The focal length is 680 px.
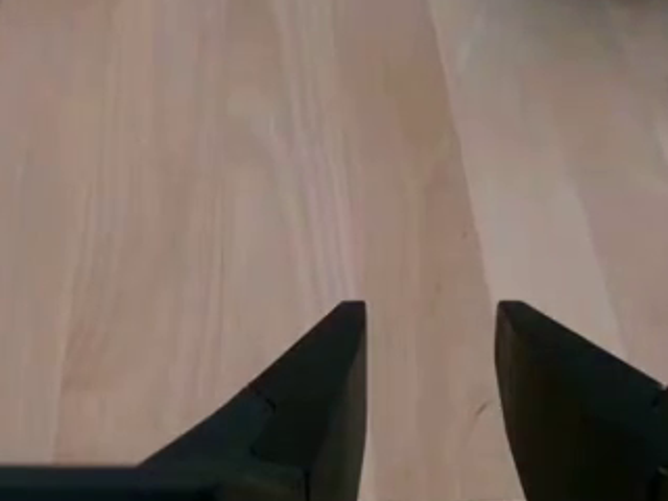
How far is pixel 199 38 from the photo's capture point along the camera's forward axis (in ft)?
0.923

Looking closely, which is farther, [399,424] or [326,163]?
[326,163]

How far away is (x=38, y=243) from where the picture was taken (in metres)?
0.228

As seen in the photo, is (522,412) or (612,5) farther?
(612,5)

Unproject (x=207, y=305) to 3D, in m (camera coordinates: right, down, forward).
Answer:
(-0.041, 0.018, 0.225)

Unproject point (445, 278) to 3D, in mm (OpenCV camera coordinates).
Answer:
(40, 10, 241)

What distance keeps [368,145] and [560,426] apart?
0.197 meters

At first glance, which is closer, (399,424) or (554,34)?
(399,424)

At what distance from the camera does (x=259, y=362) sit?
0.715 ft

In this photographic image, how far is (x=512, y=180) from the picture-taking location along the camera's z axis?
26.6 cm

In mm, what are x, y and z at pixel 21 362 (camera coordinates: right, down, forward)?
(-93, 33, 209)

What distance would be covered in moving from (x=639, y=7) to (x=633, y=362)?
19.6 centimetres

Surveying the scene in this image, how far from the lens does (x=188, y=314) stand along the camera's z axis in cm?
22.3

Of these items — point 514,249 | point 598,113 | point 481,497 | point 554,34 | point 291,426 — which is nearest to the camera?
point 291,426

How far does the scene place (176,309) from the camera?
223mm

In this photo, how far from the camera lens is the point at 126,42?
0.902ft

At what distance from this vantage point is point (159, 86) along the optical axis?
266 mm

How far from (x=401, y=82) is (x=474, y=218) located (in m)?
0.070

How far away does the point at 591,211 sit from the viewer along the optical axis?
0.865 feet

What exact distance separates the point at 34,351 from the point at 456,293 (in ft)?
0.451

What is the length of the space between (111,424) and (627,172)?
21.8cm

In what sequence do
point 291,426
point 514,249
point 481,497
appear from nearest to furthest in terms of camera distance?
point 291,426 → point 481,497 → point 514,249

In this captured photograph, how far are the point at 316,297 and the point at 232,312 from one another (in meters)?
0.028
